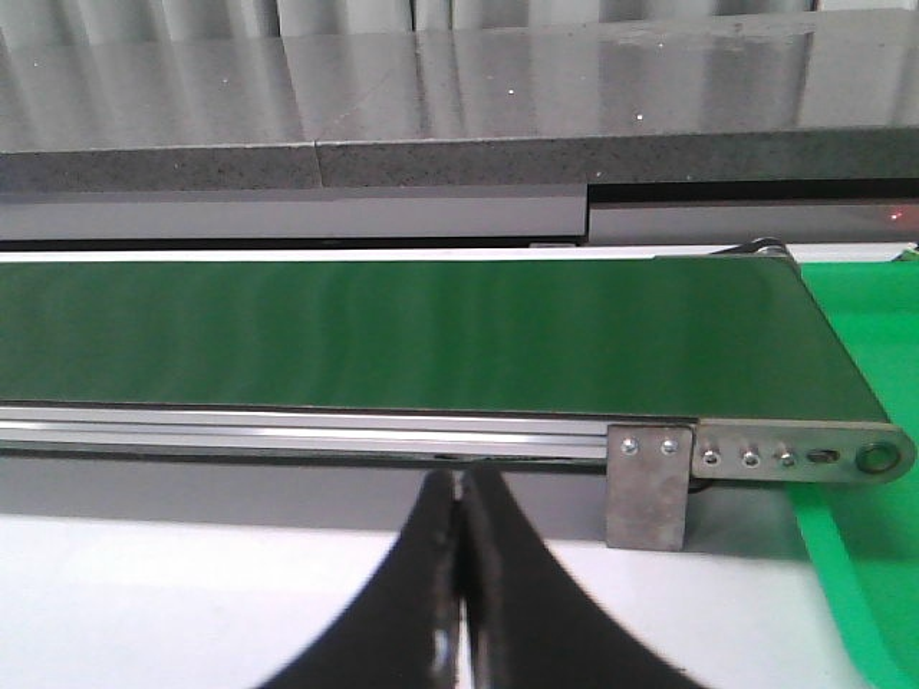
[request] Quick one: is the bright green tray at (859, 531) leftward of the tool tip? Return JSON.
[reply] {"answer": false}
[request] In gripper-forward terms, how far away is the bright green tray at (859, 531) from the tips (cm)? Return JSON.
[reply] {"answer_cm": 16.2}
